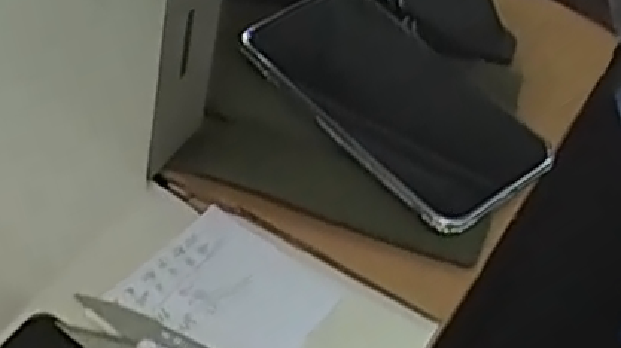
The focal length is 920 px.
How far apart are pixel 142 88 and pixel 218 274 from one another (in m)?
0.095

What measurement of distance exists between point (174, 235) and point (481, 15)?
214 millimetres

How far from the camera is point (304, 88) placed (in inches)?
18.88

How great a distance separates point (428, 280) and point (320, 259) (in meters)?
0.050

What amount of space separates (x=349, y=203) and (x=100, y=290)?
122 mm

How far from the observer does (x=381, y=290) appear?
41.6 centimetres

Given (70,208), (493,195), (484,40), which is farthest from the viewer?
(484,40)

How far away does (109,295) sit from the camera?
40.9 cm

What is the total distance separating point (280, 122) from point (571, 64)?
6.86 inches

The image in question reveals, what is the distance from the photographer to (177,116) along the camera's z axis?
430 millimetres

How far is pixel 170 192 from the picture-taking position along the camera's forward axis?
450 millimetres

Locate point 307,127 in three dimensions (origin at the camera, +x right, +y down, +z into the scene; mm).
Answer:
(-1, -24, 465)

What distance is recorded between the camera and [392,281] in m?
0.418

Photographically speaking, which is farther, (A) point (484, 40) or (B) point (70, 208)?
(A) point (484, 40)

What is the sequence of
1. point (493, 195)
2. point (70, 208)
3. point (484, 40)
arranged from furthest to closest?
point (484, 40)
point (493, 195)
point (70, 208)

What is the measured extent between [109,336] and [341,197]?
126 millimetres

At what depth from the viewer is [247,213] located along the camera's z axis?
0.442 m

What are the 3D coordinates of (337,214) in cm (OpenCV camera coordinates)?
(1.3, 2.0, 43.8)

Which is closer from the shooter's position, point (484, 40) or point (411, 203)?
point (411, 203)

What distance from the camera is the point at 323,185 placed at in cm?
44.5

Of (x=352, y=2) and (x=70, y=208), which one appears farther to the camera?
(x=352, y=2)

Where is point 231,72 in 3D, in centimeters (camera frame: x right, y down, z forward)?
(-4.2, -5.4, 48.8)

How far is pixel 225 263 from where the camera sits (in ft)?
1.395
